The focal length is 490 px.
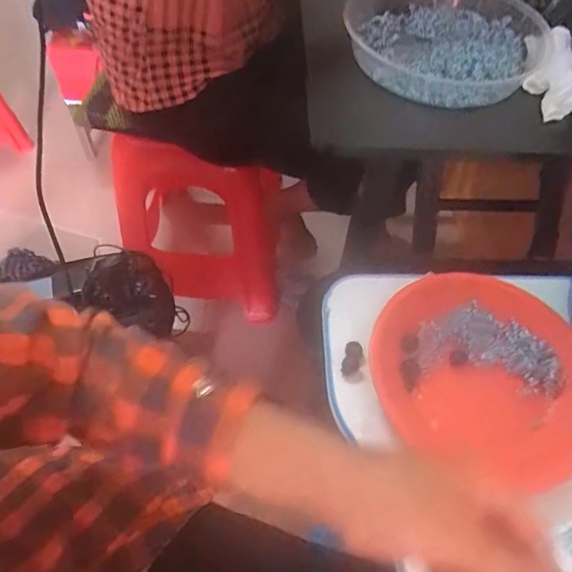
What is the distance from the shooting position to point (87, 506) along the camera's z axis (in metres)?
0.413

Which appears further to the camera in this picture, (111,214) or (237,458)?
(111,214)

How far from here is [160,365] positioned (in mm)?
332

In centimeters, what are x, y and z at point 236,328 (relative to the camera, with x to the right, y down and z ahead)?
(-11.7, 10.0, 117.7)

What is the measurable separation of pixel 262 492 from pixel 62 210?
1.172 meters

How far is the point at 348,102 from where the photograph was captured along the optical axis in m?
0.650

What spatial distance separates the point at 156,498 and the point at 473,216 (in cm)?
122.2

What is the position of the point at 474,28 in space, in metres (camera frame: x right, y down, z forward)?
(0.236, -0.322, 0.604)

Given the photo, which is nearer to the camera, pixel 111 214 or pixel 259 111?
pixel 259 111

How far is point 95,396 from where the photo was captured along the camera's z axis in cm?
32.7

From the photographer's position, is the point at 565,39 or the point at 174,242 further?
the point at 174,242

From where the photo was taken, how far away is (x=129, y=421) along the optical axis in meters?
0.315

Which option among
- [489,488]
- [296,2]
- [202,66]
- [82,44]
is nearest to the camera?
[489,488]

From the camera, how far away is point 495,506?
0.267m

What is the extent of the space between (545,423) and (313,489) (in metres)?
0.253

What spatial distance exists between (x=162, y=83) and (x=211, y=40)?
0.096 meters

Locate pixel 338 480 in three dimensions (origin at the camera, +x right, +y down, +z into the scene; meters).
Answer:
(0.029, 0.108, 0.278)

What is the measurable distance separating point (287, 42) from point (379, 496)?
25.94 inches

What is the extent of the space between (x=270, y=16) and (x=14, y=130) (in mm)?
1062

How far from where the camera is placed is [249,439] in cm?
29.7

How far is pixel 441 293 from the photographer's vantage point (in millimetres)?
484

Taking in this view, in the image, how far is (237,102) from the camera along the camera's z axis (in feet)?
2.720

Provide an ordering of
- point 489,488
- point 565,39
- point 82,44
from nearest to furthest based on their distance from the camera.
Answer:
point 489,488 → point 565,39 → point 82,44
